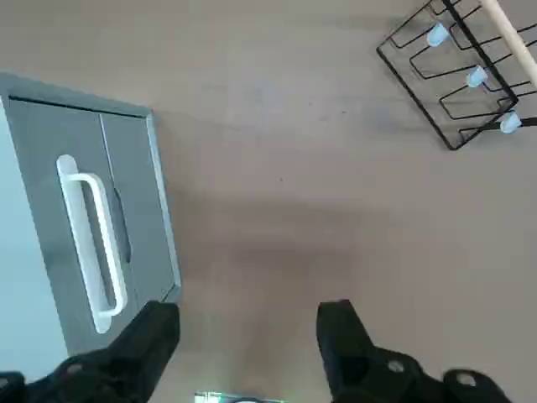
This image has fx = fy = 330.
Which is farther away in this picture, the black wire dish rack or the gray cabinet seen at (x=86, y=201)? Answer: the black wire dish rack
